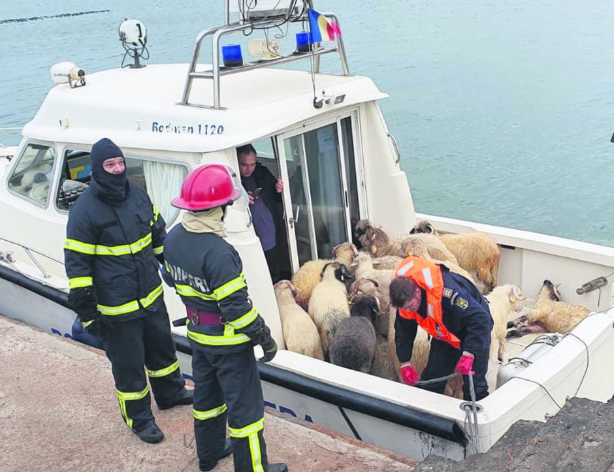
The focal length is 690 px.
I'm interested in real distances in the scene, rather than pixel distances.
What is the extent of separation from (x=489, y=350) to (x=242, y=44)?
65.8 feet

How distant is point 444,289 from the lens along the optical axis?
13.4 feet

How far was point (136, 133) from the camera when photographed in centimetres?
515

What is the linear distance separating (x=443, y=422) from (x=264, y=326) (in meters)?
1.27

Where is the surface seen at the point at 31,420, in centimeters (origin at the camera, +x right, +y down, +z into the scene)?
(-177, 118, 443)

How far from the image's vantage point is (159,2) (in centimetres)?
4362

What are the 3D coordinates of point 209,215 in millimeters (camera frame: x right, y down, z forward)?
(-480, -103, 3385)

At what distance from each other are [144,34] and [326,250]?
117 inches

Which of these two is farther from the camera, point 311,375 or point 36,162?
point 36,162

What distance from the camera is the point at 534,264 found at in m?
6.16

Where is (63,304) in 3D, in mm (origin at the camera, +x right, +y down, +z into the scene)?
(-1994, 562, 5648)

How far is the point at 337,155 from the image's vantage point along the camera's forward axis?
5.91 metres

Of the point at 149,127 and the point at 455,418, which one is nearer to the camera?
the point at 455,418

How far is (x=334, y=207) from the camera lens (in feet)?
19.7

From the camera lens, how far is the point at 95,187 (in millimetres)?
3764

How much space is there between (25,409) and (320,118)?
3.06 meters

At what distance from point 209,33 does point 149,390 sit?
8.09 feet

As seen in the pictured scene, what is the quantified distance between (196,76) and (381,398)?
2.53m

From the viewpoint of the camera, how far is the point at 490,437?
386cm

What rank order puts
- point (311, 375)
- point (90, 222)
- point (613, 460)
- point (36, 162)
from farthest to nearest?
point (36, 162) > point (311, 375) > point (90, 222) > point (613, 460)

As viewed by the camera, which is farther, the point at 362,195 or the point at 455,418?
the point at 362,195

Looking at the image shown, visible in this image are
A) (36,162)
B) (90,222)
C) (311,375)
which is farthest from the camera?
(36,162)

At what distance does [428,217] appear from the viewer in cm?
704
